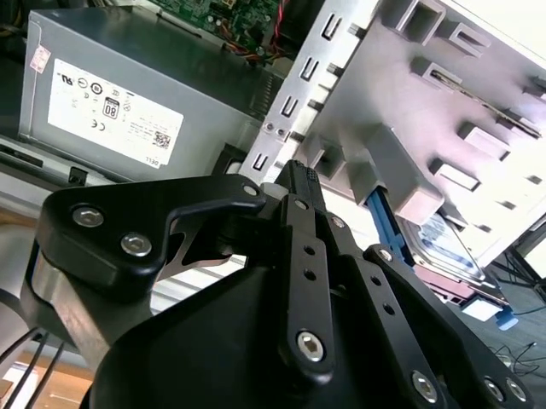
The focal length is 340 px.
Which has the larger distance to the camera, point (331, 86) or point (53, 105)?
point (331, 86)

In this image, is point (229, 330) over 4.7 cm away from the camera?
Yep

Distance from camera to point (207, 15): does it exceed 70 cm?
Nope

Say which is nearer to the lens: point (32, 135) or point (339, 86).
point (32, 135)

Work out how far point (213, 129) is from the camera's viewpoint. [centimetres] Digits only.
20.7

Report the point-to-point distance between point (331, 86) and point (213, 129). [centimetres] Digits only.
18.2

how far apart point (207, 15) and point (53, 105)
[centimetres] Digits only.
16.3

